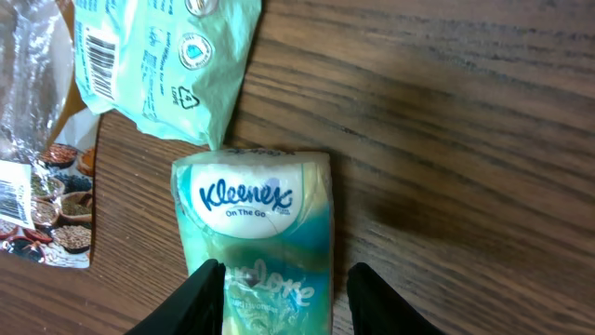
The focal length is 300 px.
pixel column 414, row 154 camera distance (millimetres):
108
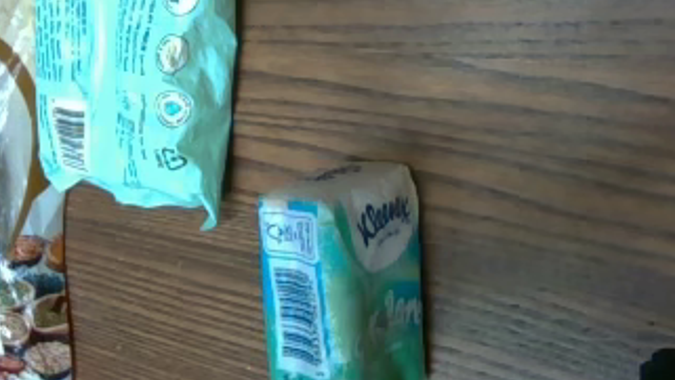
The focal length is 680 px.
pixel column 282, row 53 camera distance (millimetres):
222
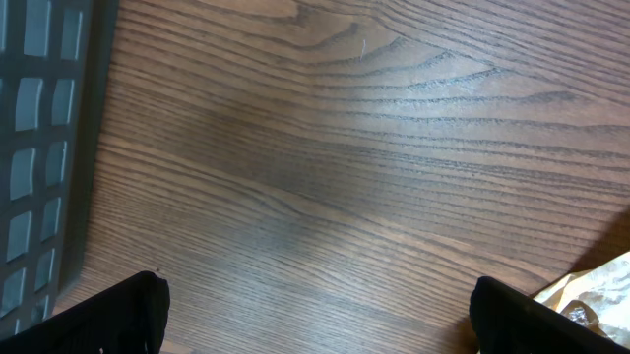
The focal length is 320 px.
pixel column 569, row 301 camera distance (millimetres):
238
